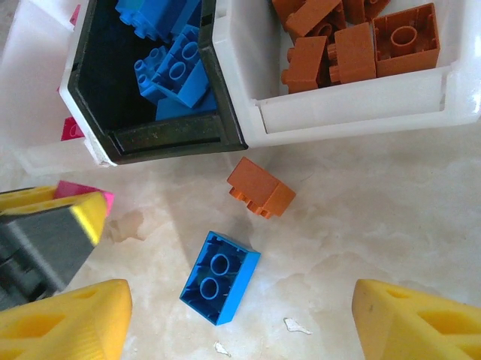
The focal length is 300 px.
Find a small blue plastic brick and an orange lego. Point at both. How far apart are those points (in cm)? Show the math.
Small blue plastic brick: pixel (224, 268), depth ≈ 18.7 cm
Orange lego: pixel (267, 198), depth ≈ 17.0 cm
Offset in the image plane ≈ 5.2 cm
Depth offset = 18.7 - 17.0 = 1.7 cm
Total distance = √(offset in the image plane² + depth offset²) = √(5.2² + 1.7²) = 5.5 cm
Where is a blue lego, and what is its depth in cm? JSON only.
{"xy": [152, 18], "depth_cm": 22.9}
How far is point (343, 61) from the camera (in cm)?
16.9
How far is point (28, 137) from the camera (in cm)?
28.7
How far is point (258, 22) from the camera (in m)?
0.19
